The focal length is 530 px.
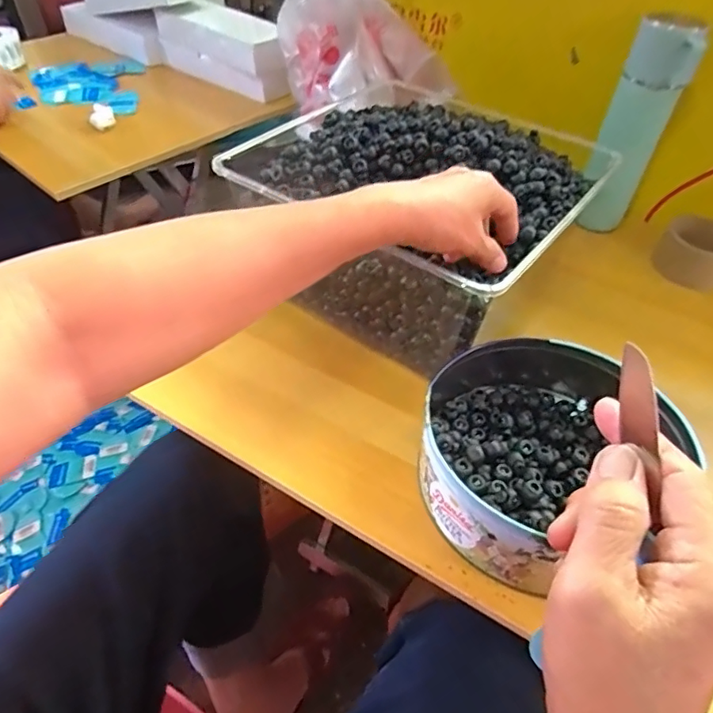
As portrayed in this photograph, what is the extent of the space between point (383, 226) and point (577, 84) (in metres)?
0.503

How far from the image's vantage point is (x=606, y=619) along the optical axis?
0.184 m

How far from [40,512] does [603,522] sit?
86.5cm

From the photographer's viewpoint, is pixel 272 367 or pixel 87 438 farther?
pixel 87 438

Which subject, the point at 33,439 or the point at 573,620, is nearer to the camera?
the point at 573,620

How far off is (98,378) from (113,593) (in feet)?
0.885

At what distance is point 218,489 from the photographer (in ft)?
1.572

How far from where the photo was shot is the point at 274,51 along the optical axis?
0.842 meters

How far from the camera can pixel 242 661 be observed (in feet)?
2.347

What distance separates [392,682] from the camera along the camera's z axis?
0.382 meters

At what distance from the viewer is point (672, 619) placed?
17.9 centimetres

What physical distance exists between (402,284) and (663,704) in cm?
32.2

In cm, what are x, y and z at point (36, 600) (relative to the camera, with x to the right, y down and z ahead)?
(-26.0, 19.8, 43.0)

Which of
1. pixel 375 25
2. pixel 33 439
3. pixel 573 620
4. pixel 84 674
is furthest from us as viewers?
pixel 375 25

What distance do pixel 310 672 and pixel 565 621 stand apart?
642mm

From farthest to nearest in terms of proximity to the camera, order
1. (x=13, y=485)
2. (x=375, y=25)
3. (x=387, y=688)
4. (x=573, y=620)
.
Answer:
(x=13, y=485) → (x=375, y=25) → (x=387, y=688) → (x=573, y=620)

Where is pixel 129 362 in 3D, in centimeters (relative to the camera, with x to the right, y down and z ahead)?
(-11.5, 0.3, 26.8)

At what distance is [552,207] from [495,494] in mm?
264

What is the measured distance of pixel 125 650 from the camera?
17.10 inches

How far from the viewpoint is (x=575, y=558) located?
20.1cm

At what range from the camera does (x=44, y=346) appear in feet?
0.764

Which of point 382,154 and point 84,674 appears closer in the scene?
point 84,674

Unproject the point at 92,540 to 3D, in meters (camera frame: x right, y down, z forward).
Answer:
(-0.228, 0.159, 0.456)
